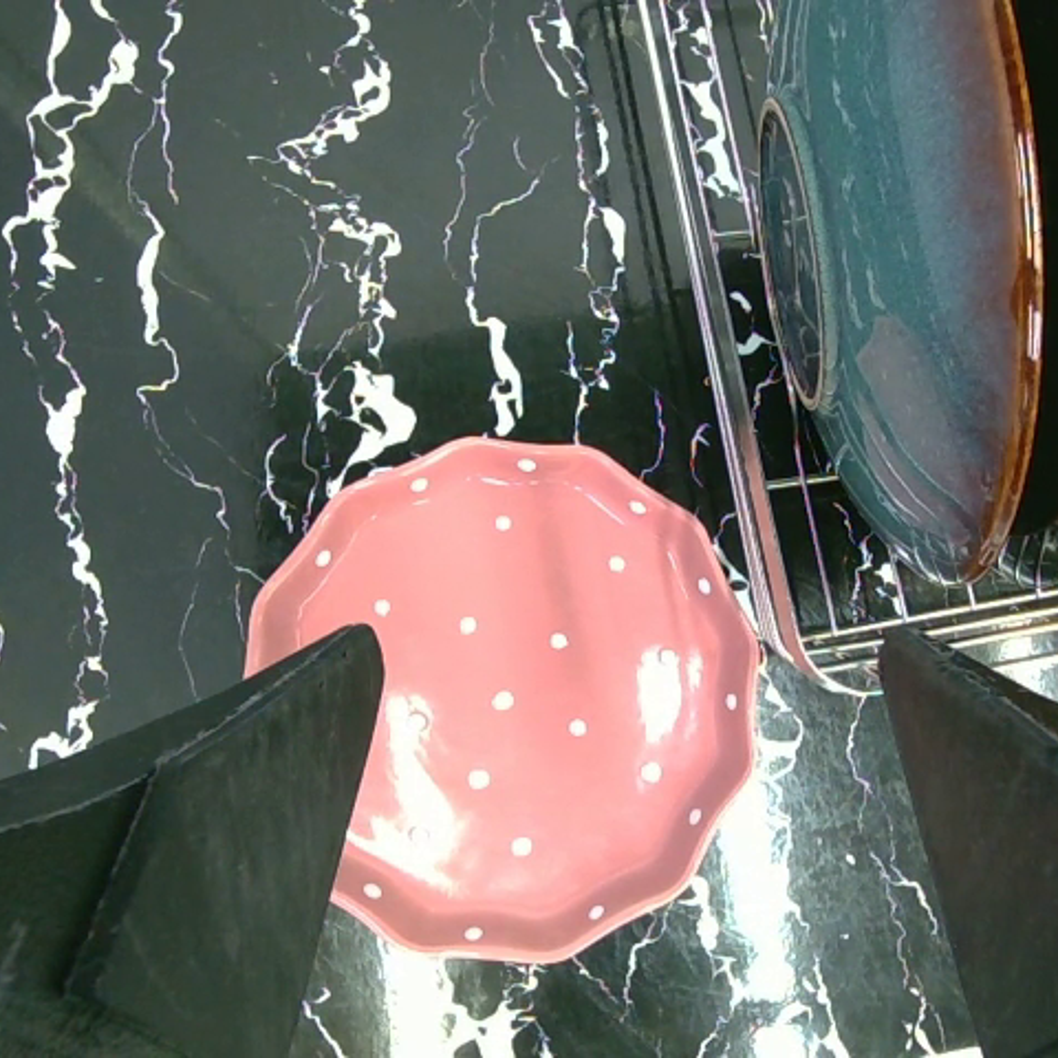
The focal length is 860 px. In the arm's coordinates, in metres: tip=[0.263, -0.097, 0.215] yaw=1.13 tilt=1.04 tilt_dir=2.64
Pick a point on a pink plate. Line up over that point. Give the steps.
Pink plate: at (560, 759)
Where the gripper would land: (588, 670)
Gap right in the picture ≈ -0.010 m
Gap up in the picture ≈ -0.035 m
Picture right, in the arm's axes = (cos(yaw), sin(yaw)) = (cos(1.13), sin(1.13)) = (0.427, 0.904)
Picture up, in the arm's axes = (-sin(yaw), cos(yaw)) = (-0.904, 0.427)
Move = gap right × picture right + gap up × picture up = -0.010 × (0.427, 0.904) + (-0.035) × (-0.904, 0.427) = (0.027, -0.024) m
Target = tip + move = (0.263, -0.097) + (0.027, -0.024) = (0.290, -0.121) m
Distance to move = √(0.027² + (-0.024)²) = 0.036 m
Already lined up (within 0.02 m)? 0.036 ≥ 0.02, so no
